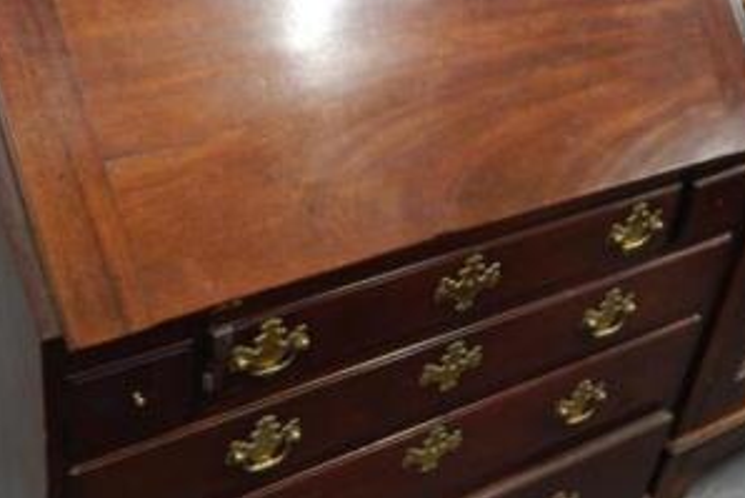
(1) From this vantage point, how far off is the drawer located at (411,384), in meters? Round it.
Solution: ~1.88 m
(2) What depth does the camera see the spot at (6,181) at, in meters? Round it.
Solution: ~1.55 m
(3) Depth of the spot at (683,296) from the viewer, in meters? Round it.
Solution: ~2.13 m
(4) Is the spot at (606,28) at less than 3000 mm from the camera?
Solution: yep
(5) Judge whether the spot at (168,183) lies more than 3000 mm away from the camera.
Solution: nope
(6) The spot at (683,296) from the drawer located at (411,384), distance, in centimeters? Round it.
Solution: ~45 cm
